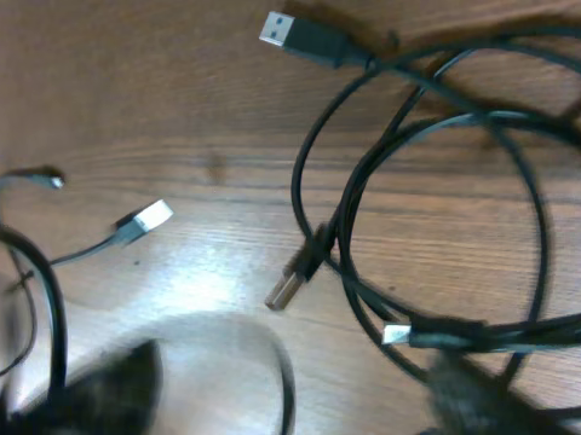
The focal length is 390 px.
In terms of depth, which comes first from the camera: the surface at (x=0, y=324) or the surface at (x=203, y=354)? -> the surface at (x=203, y=354)
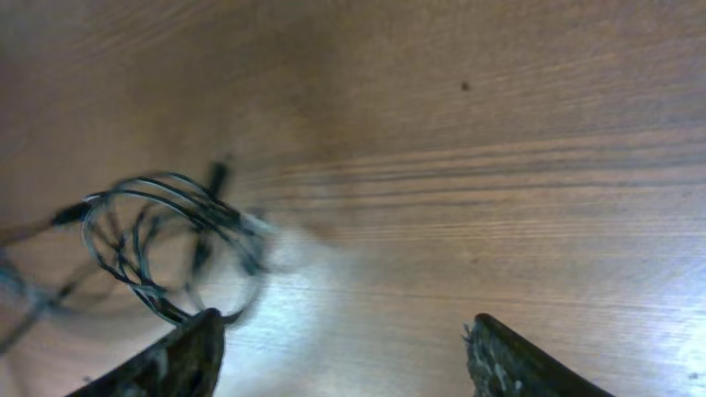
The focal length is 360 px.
In terms of depth, which comes first from the camera: the surface at (x=535, y=250) or the surface at (x=652, y=141)? -> the surface at (x=652, y=141)
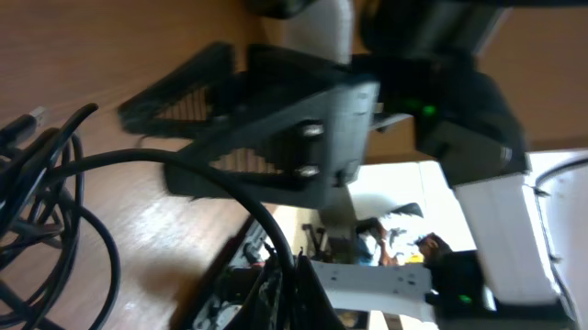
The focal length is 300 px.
In terms of depth, which comes first from the camera: the surface at (x=395, y=257) or the surface at (x=307, y=49)? -> the surface at (x=307, y=49)
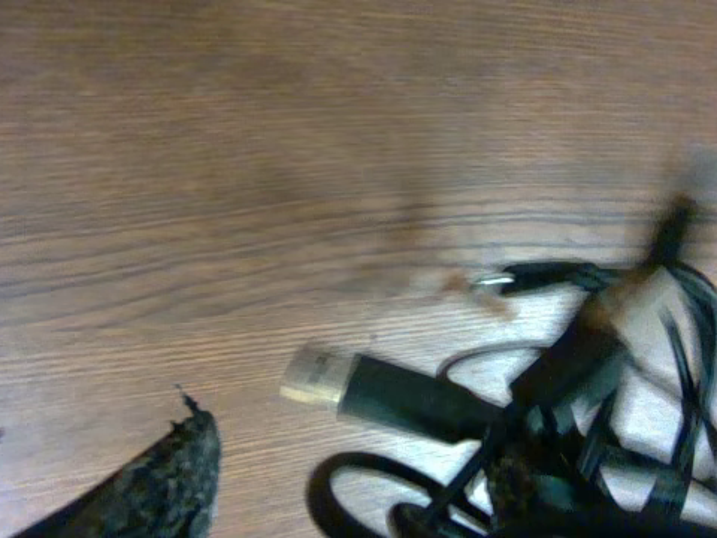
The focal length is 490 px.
In terms of depth, which comes first from the camera: the surface at (x=526, y=490) or the surface at (x=181, y=389)? -> the surface at (x=526, y=490)
